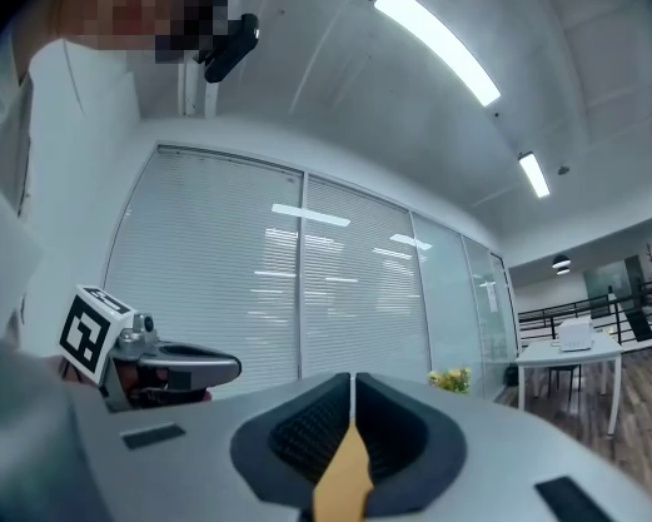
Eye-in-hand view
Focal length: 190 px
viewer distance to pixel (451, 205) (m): 2.392
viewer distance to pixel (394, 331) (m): 1.288
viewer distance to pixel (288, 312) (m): 1.041
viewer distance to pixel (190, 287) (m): 0.880
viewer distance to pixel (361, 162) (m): 1.760
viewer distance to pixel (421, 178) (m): 2.213
